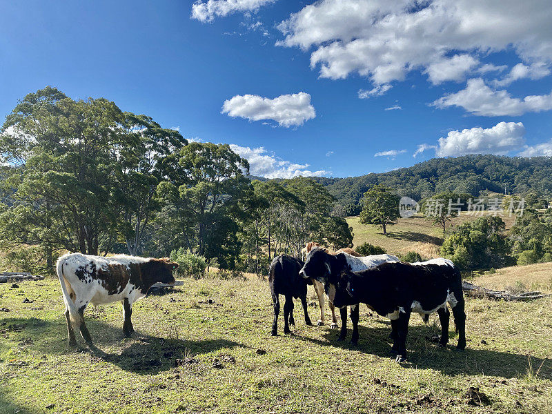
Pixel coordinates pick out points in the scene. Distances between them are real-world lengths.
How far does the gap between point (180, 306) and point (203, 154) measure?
76.1 feet

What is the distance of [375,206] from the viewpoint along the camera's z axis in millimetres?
71125

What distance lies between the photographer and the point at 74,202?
19062mm

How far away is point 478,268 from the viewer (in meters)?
46.9

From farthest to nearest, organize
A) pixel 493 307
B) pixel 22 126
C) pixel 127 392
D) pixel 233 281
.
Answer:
pixel 22 126, pixel 233 281, pixel 493 307, pixel 127 392

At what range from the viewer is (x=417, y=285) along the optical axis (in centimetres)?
598

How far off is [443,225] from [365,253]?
50873 mm

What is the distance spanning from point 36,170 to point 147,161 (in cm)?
1163

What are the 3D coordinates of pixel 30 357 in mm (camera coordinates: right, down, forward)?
(-4859, 2978, 5316)

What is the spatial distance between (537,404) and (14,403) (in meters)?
7.66

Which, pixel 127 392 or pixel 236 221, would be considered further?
pixel 236 221

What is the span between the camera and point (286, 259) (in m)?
7.77

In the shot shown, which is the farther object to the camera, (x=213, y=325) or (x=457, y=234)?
(x=457, y=234)

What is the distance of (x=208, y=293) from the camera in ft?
37.8

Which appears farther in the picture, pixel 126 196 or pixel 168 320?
pixel 126 196

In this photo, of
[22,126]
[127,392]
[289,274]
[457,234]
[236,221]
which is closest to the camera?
[127,392]

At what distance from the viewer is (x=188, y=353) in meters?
5.65

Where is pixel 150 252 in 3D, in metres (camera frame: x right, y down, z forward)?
(-20.49, 7.39, 44.03)

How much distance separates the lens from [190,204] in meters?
30.7

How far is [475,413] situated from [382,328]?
4076mm

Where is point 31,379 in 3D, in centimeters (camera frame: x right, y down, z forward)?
(-412, 291, 454)

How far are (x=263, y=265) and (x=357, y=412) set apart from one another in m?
36.2

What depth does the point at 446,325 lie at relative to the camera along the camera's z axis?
251 inches
